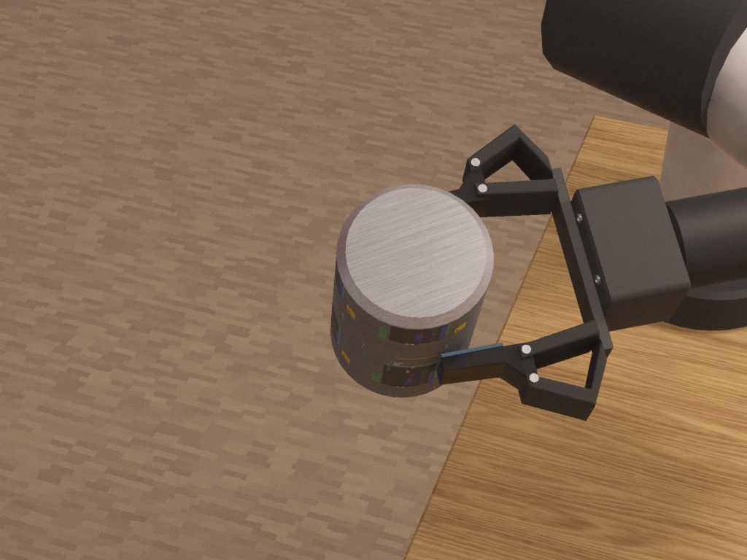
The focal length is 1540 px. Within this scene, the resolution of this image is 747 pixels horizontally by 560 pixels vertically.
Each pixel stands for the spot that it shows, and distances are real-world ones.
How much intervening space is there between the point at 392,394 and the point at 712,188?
0.990 feet

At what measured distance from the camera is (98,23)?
9.674 ft

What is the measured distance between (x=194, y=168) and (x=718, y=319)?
5.521 ft

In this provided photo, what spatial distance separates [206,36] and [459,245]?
7.451 feet

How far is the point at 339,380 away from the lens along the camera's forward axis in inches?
87.44

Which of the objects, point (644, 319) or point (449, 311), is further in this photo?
point (644, 319)

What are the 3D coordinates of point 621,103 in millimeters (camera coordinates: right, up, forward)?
(446, 316, 2761)

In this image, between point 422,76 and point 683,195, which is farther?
point 422,76

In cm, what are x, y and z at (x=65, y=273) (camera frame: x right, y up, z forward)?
(-47.9, 1.1, 239.4)

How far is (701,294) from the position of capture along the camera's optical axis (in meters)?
1.009

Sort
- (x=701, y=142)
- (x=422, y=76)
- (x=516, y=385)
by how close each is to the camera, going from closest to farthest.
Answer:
1. (x=516, y=385)
2. (x=701, y=142)
3. (x=422, y=76)

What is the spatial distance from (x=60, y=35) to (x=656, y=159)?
6.406 ft

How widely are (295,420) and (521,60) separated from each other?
1.008 metres

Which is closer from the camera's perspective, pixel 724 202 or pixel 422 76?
pixel 724 202

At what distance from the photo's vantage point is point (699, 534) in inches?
35.37

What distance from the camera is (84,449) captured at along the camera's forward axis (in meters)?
2.114

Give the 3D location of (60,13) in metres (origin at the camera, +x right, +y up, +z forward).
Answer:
(-0.604, 0.515, 2.975)

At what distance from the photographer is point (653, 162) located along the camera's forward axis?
46.25 inches

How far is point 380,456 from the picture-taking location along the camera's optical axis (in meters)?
2.109

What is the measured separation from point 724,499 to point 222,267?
5.121 feet

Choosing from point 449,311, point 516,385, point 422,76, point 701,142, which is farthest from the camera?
point 422,76

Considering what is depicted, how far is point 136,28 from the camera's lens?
293.8 cm

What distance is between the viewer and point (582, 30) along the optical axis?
836 millimetres
